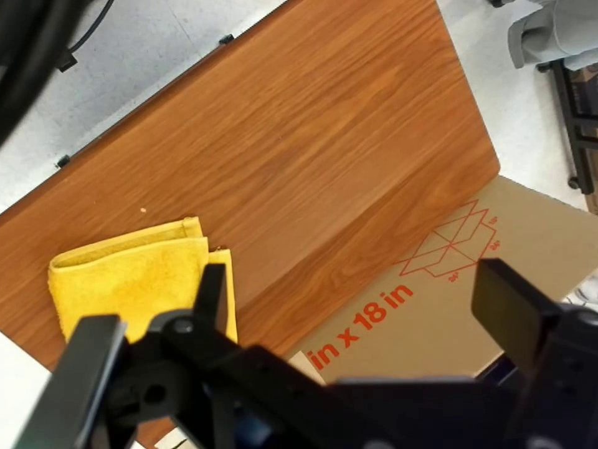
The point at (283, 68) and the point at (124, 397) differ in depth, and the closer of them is the point at (124, 397).
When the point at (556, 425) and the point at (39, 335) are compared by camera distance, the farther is the point at (39, 335).
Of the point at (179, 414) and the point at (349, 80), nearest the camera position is the point at (179, 414).
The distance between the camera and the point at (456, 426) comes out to 8.3 centimeters.
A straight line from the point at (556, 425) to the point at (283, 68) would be 44.6 centimeters long.
